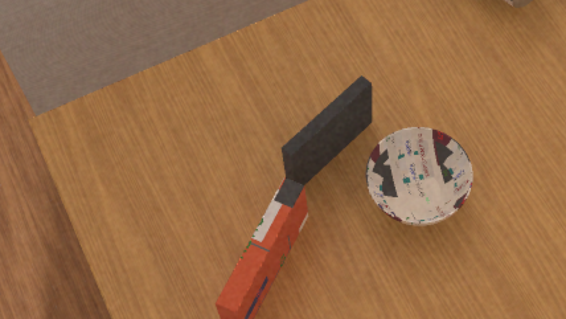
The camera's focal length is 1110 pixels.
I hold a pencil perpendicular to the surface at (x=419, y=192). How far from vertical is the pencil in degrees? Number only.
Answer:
0
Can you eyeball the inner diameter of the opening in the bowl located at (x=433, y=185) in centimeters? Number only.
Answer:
10
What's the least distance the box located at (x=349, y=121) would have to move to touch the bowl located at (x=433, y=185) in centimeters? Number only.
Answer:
4
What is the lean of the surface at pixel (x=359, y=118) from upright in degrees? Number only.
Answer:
0
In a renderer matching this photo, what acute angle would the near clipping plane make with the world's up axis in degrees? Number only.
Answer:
62
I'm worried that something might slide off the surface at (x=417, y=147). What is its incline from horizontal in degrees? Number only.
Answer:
52
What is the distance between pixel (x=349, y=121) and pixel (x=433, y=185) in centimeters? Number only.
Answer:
10
